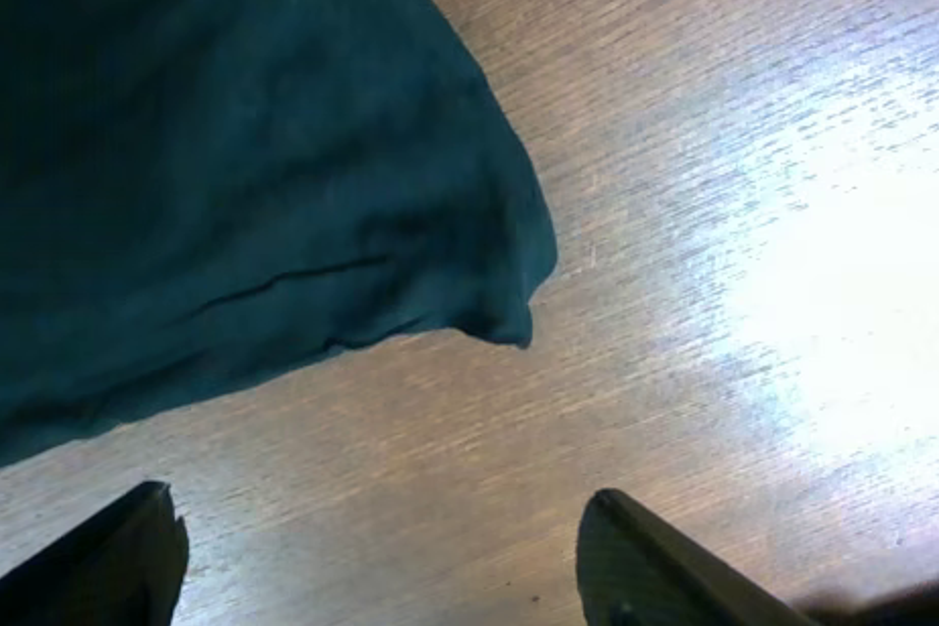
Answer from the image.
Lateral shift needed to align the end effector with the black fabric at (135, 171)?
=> 7.5 centimetres to the left
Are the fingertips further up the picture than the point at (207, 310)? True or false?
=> false
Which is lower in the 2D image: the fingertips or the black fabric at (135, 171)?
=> the fingertips
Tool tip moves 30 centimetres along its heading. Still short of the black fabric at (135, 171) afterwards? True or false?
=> false
